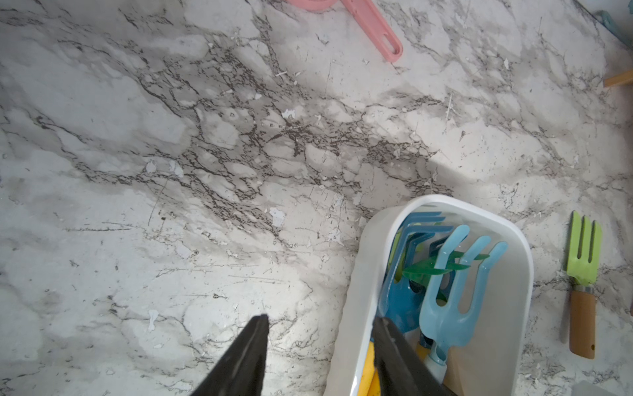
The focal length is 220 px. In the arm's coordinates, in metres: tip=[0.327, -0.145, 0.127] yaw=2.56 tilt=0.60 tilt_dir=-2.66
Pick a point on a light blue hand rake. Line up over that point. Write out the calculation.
Light blue hand rake: pixel (448, 308)
Going straight down, the gripper lands at: (280, 266)
Gap right in the picture ≈ 0.133 m
Gap up in the picture ≈ -0.031 m
Picture right, in the arm's axes = (cos(yaw), sin(yaw)) = (cos(2.56), sin(2.56)) = (-0.836, 0.549)
Picture up, in the arm's axes = (-sin(yaw), cos(yaw)) = (-0.549, -0.836)
Move = gap right · picture right + gap up · picture up = 0.133 · (-0.836, 0.549) + (-0.031) · (-0.549, -0.836) = (-0.094, 0.099) m
Goal = tip + move = (0.327, -0.145) + (-0.094, 0.099) = (0.233, -0.046) m
Length of the move = √((-0.094)² + 0.099²) = 0.137 m
Lined up before moving (within 0.02 m)? 0.137 ≥ 0.02, so no
